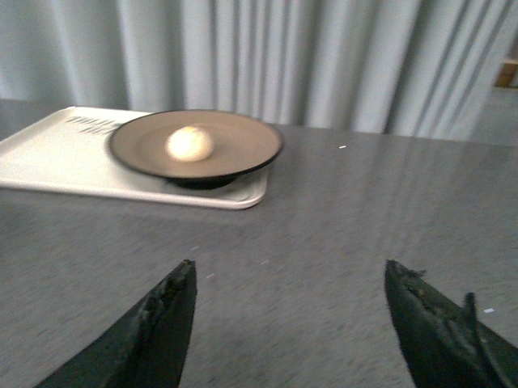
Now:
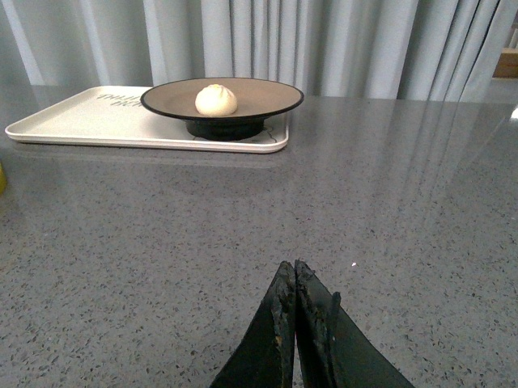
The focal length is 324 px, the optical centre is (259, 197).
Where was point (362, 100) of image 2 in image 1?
[346, 134]
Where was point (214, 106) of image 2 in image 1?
[187, 151]
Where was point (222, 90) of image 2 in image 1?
[197, 133]
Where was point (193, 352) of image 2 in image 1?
out of view
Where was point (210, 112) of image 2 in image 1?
[184, 158]
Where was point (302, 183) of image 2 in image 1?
[273, 256]
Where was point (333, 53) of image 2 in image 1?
[319, 83]
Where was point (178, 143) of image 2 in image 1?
[146, 196]
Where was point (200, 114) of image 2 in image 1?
[172, 161]
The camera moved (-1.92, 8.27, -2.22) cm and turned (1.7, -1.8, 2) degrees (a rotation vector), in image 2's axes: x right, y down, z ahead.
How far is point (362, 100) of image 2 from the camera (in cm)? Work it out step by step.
Same point in image 1: (346, 134)
Lens distortion: small
Without the rotation = (346, 134) rotated by (-1.7, 1.8, -2) degrees = (354, 140)
Shift in y = 140 - 100 = 40 px
Pixels from centre = 140 - 197 = -57 px
Depth = (focal length × move down - pixels from centre × move ahead) / shift = (324 × 8.27 - (-57) × (-2.22)) / 40 = (2679.48 - 126.54) / 40 = 2552.94 / 40 = 63.8 cm
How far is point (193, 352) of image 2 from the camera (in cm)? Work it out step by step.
Same point in image 1: out of view, so can't triangulate
Depth ≈ 17.6 cm
